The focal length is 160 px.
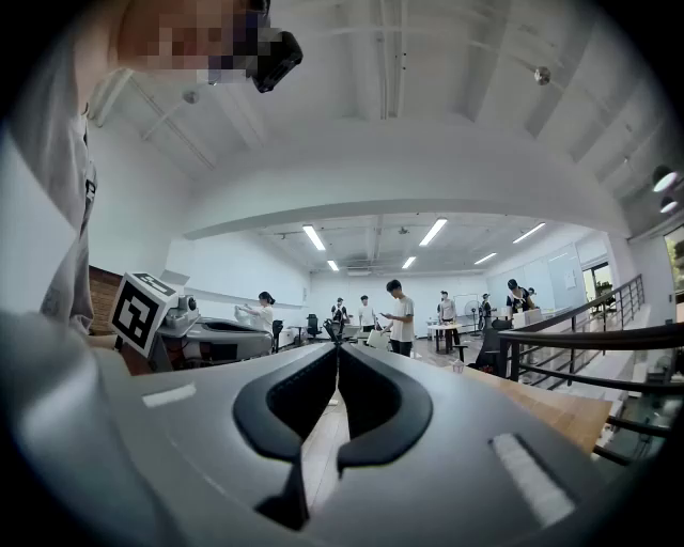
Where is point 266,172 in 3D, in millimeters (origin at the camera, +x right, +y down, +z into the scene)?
(-865, -1106, 1652)

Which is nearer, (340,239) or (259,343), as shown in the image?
(259,343)

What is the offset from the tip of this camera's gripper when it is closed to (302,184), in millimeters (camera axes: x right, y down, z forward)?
(-367, -883, 1404)

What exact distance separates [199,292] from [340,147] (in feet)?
9.926

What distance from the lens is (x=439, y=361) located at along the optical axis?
125.04 inches

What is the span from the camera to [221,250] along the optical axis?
8.845 feet

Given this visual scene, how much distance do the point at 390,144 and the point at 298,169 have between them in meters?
1.047

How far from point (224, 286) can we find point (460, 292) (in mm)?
7235

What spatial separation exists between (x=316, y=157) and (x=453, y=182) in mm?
1444

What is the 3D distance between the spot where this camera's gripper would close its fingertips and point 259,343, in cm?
12.0

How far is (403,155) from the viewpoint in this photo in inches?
55.82

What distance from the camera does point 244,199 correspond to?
1.608m

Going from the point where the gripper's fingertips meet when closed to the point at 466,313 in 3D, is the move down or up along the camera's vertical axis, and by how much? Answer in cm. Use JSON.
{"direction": "down", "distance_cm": 173.5}

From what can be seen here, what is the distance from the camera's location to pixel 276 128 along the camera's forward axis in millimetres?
1758

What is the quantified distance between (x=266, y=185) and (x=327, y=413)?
9.159ft

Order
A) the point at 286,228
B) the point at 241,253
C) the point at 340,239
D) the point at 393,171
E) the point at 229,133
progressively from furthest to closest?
the point at 340,239 > the point at 286,228 > the point at 241,253 > the point at 229,133 > the point at 393,171

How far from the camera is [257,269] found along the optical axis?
12.200ft

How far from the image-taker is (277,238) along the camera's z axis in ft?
13.679

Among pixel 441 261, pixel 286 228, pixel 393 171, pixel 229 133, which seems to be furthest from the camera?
pixel 441 261

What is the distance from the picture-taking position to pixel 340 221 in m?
3.817

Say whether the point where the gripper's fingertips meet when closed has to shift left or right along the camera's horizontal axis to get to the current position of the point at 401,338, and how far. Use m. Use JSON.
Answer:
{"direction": "right", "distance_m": 0.937}

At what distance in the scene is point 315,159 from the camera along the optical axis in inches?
61.94

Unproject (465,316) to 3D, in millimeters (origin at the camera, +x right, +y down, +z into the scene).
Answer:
(4700, 1905, 4981)

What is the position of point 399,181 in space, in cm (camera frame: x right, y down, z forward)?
(55.1, -79.0, 134.5)

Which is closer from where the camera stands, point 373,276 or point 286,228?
point 286,228

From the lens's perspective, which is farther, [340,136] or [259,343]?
[340,136]

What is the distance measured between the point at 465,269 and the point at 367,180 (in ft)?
19.503
